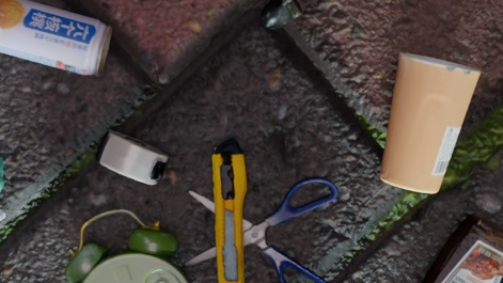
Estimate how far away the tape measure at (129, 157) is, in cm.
92.5
